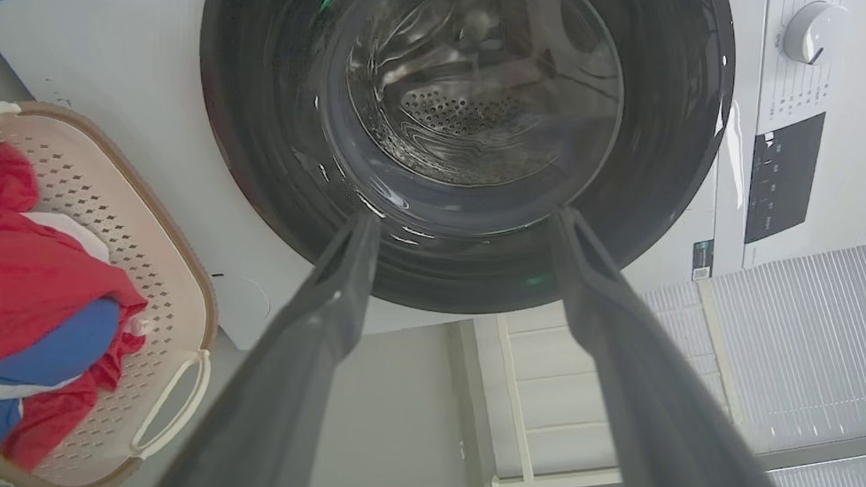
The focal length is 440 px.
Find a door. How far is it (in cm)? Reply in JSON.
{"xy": [255, 63], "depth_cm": 39.1}
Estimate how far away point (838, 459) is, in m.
1.45
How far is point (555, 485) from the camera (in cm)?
173.3
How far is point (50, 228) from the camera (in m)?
0.39
